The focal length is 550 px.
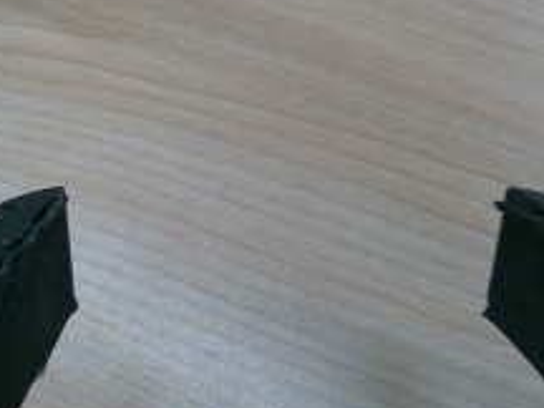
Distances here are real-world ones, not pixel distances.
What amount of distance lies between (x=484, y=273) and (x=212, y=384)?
7.7cm

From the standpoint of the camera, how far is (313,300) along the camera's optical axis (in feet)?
0.47

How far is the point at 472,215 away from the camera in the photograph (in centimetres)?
15.9

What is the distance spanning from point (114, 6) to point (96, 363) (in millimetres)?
131

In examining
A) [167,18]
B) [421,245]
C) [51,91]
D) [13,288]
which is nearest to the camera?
[13,288]

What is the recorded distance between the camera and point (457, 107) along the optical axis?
7.05 inches

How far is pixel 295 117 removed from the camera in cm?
17.4

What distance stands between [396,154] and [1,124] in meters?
0.12

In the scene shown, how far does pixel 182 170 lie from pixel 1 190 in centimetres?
5.3

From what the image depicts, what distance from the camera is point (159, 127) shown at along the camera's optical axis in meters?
0.17

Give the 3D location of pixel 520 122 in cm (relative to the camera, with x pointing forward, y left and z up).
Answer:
(17.7, -7.8, 2.6)

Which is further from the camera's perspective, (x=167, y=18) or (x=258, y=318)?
(x=167, y=18)

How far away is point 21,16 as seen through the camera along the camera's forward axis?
193mm

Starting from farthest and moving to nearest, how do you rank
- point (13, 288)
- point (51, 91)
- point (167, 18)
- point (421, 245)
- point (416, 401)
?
point (167, 18) → point (51, 91) → point (421, 245) → point (416, 401) → point (13, 288)

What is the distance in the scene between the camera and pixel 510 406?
0.435ft

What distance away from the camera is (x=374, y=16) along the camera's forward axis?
200 millimetres

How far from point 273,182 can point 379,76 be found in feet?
0.18

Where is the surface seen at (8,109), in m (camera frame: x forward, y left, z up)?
(0.170, 0.085, 0.031)

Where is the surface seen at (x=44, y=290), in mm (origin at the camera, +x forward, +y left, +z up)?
(82, 35, -13)

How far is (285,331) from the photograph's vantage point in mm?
139

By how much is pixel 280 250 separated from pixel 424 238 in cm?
4.0

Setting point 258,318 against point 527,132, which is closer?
point 258,318

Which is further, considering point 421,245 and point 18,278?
point 421,245
